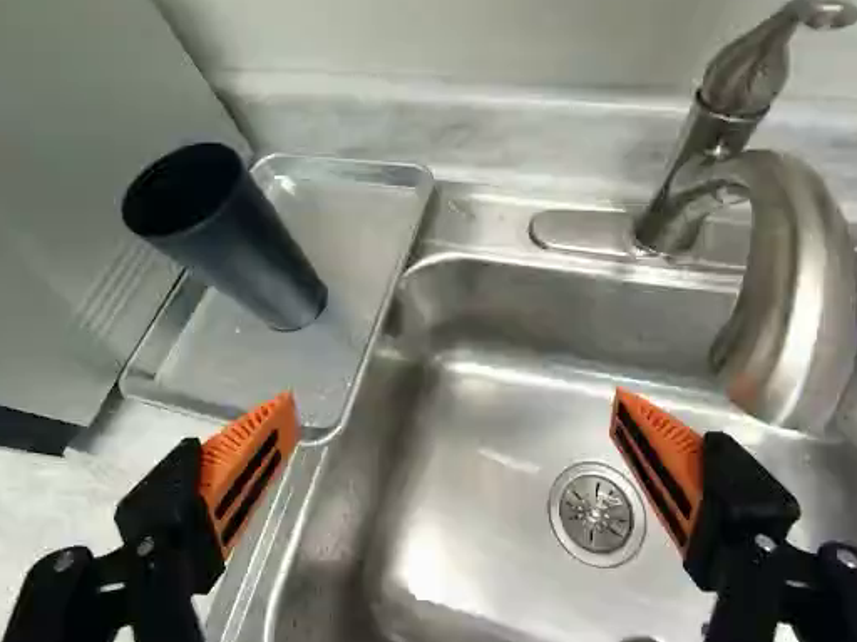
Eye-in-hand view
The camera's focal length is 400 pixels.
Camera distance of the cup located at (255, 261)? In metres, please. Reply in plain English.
The cup located at (255, 261) appears at a camera distance of 0.307 m.
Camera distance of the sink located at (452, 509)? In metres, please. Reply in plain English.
The sink located at (452, 509) appears at a camera distance of 0.505 m.
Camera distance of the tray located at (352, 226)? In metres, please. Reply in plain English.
The tray located at (352, 226) appears at a camera distance of 0.463 m.
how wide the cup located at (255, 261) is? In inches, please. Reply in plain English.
In reality, the cup located at (255, 261) is 3.1 in wide.
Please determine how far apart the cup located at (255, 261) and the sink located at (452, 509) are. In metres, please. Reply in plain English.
Straight-line distance, the cup located at (255, 261) to the sink located at (452, 509): 0.382 m.
